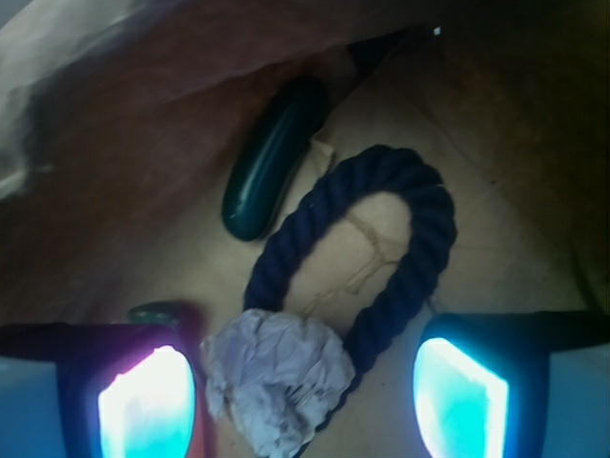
Looking at this photo, what's the depth of point (x=182, y=220)?
0.153 m

Which of point (x=256, y=424) and point (x=384, y=199) is at the greater distance from the camera?
point (x=384, y=199)

Estimate the camera's range to point (x=269, y=251).
0.145 m

More than 0.34 m between the camera and point (x=511, y=139)?
no

Report the point-to-point distance between point (x=372, y=71) and point (x=384, y=199).
0.069 m

